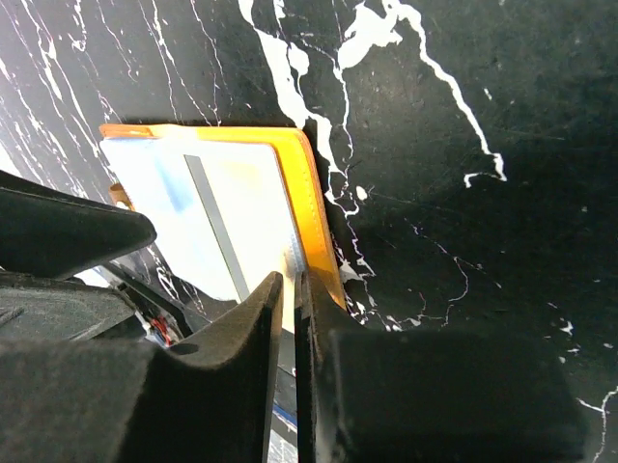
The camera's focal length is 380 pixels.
Input: What's the distance to the point at (94,247) from the camera position (m)? Leave out the unit.
Output: 0.181
Input: Which one is closer up, the point at (265,122) or the point at (475,369)?
Output: point at (475,369)
Input: Please tell me whether the point at (588,26) or the point at (136,336) is farther from the camera.
Output: point at (136,336)
